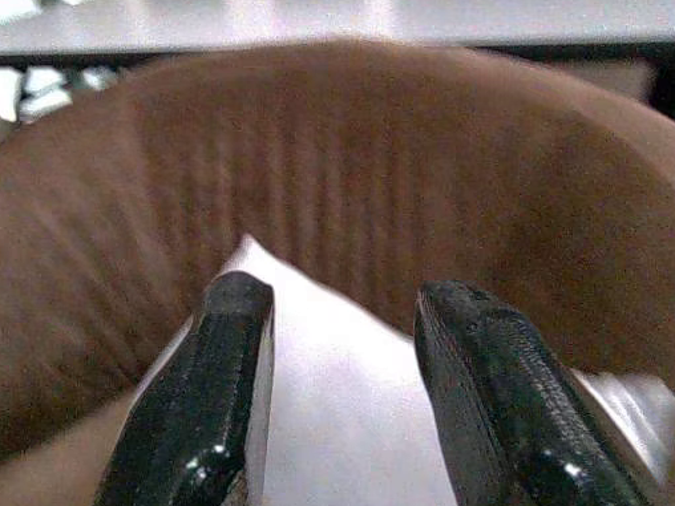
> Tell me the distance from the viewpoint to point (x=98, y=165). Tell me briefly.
Relative to the camera, point (x=98, y=165) sits at a depth of 22.4 in.
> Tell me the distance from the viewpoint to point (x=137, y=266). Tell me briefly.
Relative to the camera, point (x=137, y=266) sits at a depth of 23.1 in.
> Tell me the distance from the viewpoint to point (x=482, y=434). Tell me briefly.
Relative to the camera, point (x=482, y=434) sits at a depth of 2.6 in.
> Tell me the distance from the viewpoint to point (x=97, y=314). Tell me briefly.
Relative to the camera, point (x=97, y=314) sits at a depth of 22.7 in.
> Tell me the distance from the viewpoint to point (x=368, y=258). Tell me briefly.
Relative to the camera, point (x=368, y=258) sits at a depth of 21.9 in.
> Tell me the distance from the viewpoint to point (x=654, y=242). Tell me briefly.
Relative to the camera, point (x=654, y=242) sits at a depth of 15.8 in.
